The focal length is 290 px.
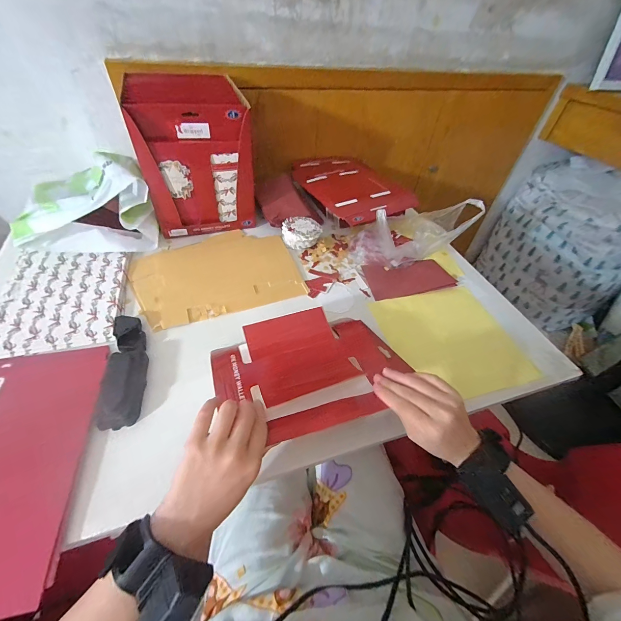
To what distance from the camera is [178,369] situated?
431 millimetres

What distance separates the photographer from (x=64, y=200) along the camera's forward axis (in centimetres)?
54.5

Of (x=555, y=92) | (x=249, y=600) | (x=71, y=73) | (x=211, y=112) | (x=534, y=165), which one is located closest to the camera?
(x=249, y=600)

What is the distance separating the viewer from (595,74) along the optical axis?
3.040 ft

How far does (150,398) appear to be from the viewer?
1.318 feet

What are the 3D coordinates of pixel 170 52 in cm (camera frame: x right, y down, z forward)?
(-29.6, -54.6, 61.2)

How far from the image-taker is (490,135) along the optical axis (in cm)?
115.3

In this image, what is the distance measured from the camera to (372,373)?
1.240ft

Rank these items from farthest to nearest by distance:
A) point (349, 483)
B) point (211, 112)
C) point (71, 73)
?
point (71, 73), point (211, 112), point (349, 483)

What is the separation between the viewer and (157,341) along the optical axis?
459 millimetres

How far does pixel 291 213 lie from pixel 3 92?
0.605 m

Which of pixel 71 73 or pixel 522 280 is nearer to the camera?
pixel 71 73

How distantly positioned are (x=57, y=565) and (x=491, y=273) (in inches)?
65.04

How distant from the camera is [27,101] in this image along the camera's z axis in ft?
1.933

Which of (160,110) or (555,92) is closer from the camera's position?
(160,110)

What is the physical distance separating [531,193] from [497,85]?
0.437m

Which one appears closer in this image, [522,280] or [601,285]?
[601,285]

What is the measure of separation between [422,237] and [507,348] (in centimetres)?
27.5

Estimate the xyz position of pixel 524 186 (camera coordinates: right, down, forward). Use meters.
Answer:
(0.897, -0.520, 1.215)

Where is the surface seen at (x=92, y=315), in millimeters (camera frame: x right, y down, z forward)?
(-357, 8, 473)

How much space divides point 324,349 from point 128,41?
0.725 metres

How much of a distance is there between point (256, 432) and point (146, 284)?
386mm

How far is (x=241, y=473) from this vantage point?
259 mm
